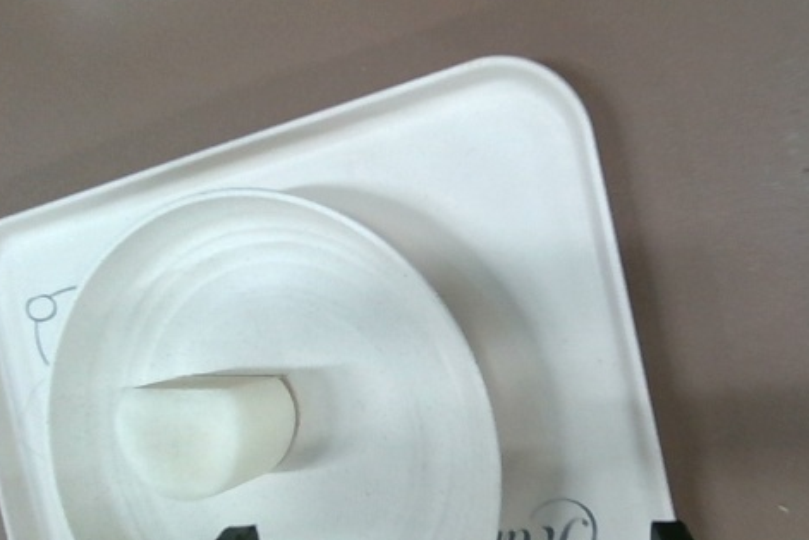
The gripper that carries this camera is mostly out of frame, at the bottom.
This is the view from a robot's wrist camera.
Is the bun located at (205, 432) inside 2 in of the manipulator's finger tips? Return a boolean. False
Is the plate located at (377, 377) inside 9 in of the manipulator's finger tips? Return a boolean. True
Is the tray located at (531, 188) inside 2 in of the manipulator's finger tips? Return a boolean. False
